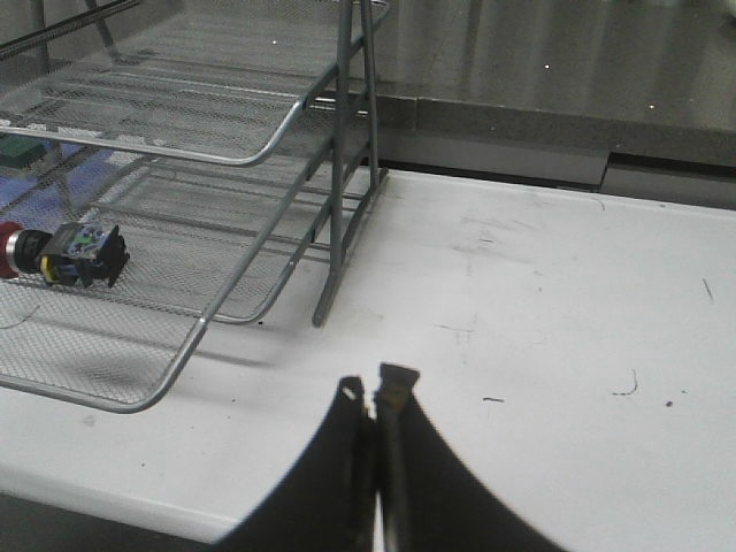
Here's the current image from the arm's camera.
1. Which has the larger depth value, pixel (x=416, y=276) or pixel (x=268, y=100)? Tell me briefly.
The more distant is pixel (x=416, y=276).
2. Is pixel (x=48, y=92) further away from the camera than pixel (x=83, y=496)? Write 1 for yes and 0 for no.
1
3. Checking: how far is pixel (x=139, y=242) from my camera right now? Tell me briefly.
55.5 centimetres or so.
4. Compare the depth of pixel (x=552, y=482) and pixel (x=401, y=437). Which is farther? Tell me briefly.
Pixel (x=552, y=482) sits farther back.
